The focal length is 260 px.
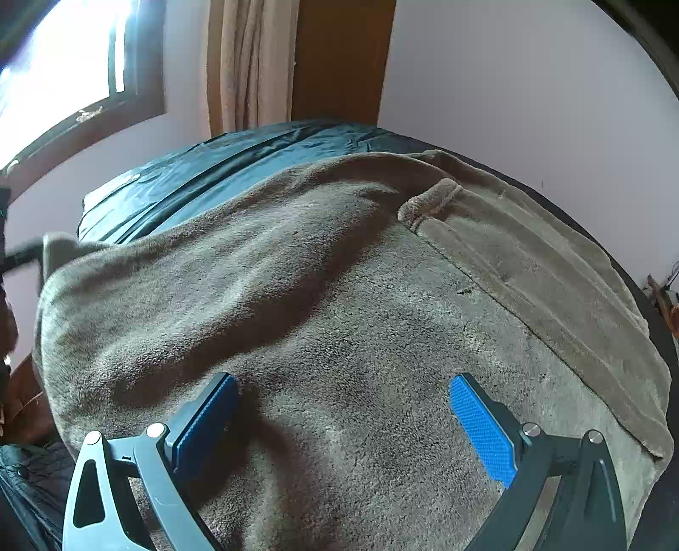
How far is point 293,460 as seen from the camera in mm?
96

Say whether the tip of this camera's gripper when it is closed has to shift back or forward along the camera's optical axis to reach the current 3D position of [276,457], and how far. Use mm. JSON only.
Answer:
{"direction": "back", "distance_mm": 34}

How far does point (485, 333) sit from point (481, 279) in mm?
47

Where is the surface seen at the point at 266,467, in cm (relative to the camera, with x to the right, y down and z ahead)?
(-3.4, 7.2, 9.2)

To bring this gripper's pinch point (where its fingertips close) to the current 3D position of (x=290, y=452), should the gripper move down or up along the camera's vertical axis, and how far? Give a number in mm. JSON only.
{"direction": "down", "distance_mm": 30}

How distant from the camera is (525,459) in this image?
0.052m

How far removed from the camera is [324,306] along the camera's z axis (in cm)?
15.2

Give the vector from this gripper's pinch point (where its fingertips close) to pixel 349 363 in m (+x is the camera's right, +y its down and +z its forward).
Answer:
(0.001, -0.004, 0.001)

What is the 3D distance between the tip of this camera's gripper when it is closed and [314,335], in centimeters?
2.6

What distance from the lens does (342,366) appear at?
0.422 feet

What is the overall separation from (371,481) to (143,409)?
0.372 feet

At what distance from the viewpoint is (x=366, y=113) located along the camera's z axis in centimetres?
147.4

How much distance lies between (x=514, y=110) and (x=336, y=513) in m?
1.671

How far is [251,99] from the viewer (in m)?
0.703

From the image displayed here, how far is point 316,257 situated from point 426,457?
13.2 cm

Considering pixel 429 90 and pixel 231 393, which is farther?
pixel 429 90

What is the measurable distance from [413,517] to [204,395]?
10.1 cm

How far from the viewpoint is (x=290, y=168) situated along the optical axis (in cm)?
21.7

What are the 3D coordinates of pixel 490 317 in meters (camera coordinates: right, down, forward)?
(0.099, 0.013, 0.159)

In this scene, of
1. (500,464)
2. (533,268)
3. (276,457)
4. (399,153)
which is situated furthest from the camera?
(399,153)

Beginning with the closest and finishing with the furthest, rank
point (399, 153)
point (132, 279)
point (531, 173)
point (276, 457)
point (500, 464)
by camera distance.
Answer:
point (500, 464)
point (276, 457)
point (132, 279)
point (399, 153)
point (531, 173)

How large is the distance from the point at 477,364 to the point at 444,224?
0.124 meters

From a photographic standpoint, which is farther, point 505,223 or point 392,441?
point 505,223

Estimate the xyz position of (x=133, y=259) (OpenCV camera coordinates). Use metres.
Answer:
(-0.151, -0.028, 0.140)

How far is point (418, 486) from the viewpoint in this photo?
9.2 centimetres

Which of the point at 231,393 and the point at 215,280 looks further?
the point at 215,280

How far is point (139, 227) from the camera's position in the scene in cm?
20.4
